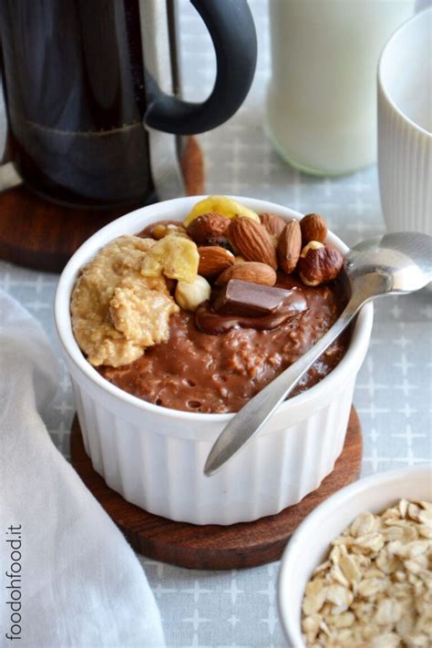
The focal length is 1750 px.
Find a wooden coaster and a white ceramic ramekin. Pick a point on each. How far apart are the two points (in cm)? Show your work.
Wooden coaster: at (215, 536), depth: about 60.8 cm
White ceramic ramekin: at (186, 439), depth: about 57.7 cm
Offset across the image: about 3.7 cm
Depth offset = 60.8 - 57.7 = 3.1 cm
Straight-line distance = sqrt(offset across the image^2 + depth offset^2) = sqrt(3.7^2 + 3.1^2) = 4.8 cm
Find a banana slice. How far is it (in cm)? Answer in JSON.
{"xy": [221, 209], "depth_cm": 63.0}
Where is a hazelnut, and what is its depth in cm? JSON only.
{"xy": [319, 263], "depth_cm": 60.7}
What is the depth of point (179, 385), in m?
0.582
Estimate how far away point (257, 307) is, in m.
0.593
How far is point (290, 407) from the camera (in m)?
0.572
